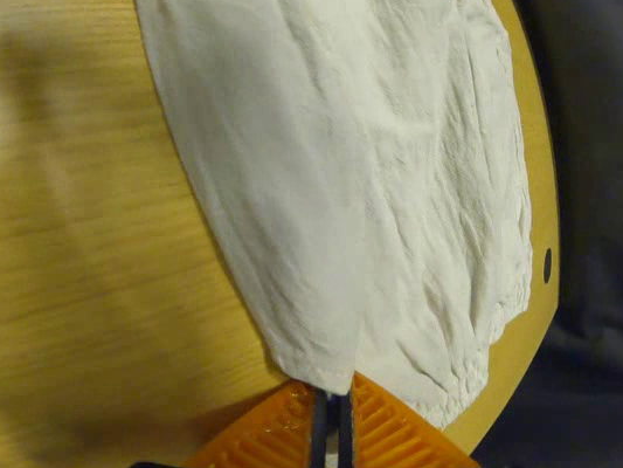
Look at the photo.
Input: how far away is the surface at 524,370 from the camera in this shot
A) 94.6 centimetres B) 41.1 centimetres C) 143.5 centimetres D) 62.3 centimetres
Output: B) 41.1 centimetres
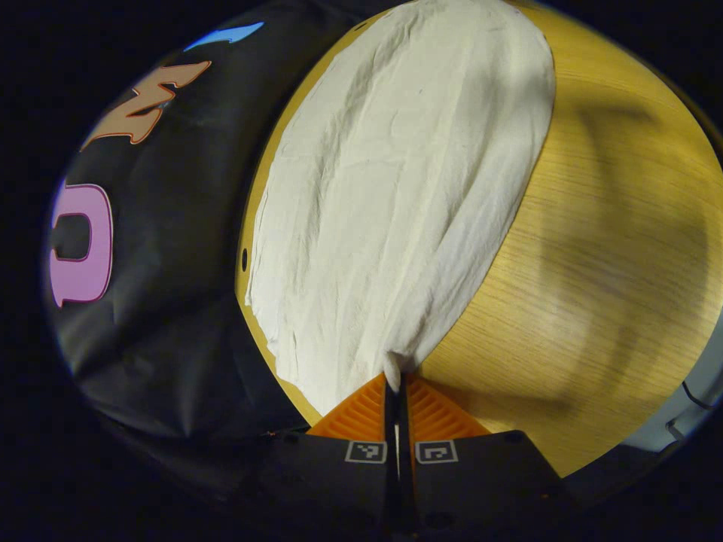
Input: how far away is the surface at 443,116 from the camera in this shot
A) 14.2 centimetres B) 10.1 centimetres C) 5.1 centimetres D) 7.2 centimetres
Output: B) 10.1 centimetres
